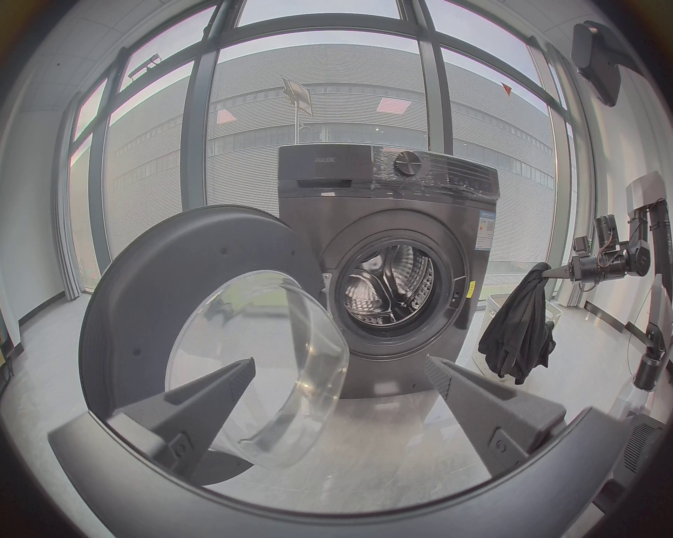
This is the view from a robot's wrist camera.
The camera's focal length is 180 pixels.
The spot at pixel (x=439, y=336) vs the spot at pixel (x=498, y=333): is the first one nearer the camera? Answer in JSON.
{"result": false}

What's the camera's distance to the door @ (x=175, y=294) (centimeters)? Answer in JSON.
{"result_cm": 15.2}

Give me the direct distance from the spot at pixel (x=439, y=336) to the door @ (x=175, y=294). (Unit: centimeters) Answer in JSON.
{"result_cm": 66.1}

Depth to the spot at pixel (x=252, y=134), please. (Unit: centimeters) Answer in JSON.
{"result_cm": 89.4}

At what distance from the camera does the spot at pixel (x=245, y=196) appear (centimeters)? Answer in JSON.
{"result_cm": 102.0}

How far away does the spot at pixel (x=221, y=183) sit from the point where this was shot (centimeters)? Answer in JSON.
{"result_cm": 98.2}

What distance separates the spot at pixel (x=252, y=134) from the spot at pixel (x=172, y=302) (centimeters)? Answer in JSON.
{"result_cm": 119.1}

How long would a straight line from the spot at pixel (x=245, y=196) to the spot at pixel (x=197, y=224) be (centimeters)? Answer in JSON.
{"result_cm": 103.0}

